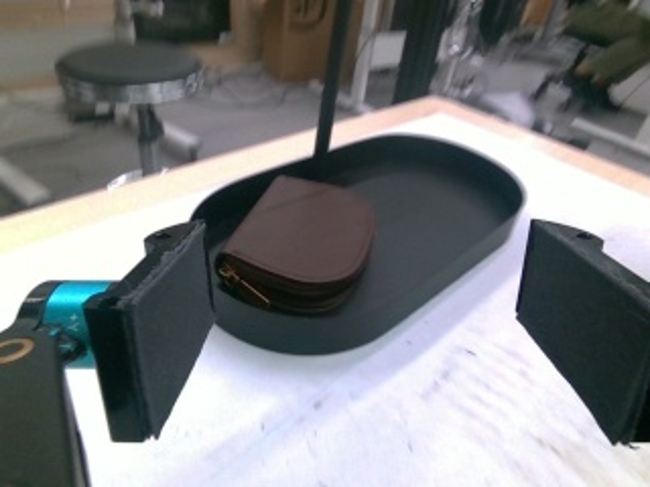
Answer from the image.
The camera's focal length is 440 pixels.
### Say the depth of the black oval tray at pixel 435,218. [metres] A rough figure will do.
~0.38 m

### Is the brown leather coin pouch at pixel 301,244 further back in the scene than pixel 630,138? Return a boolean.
False

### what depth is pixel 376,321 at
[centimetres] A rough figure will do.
~25 cm

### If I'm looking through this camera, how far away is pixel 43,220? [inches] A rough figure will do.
~12 in

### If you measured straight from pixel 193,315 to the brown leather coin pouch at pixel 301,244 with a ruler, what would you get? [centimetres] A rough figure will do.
~18 cm

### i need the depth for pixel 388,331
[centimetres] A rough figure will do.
~27 cm

